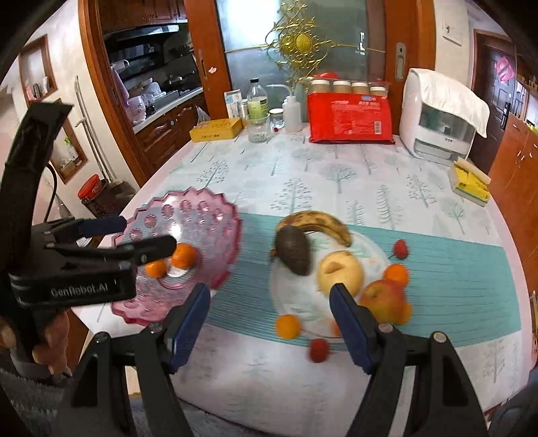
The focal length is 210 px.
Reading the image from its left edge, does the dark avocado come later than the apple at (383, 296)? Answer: no
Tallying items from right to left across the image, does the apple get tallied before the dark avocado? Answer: yes
